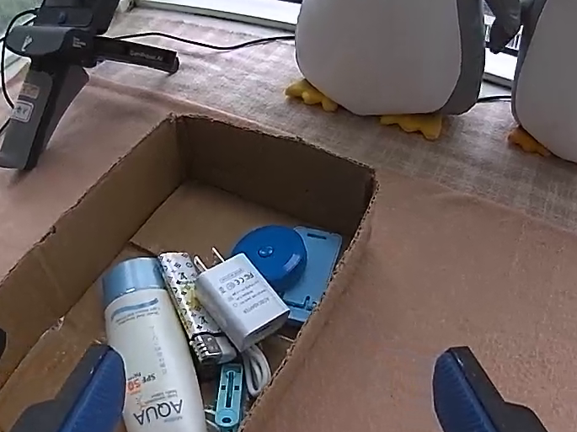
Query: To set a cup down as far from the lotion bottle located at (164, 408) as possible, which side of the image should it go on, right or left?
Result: right
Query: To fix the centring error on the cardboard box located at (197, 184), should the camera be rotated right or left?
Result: left
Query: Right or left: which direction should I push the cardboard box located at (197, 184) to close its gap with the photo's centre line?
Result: right
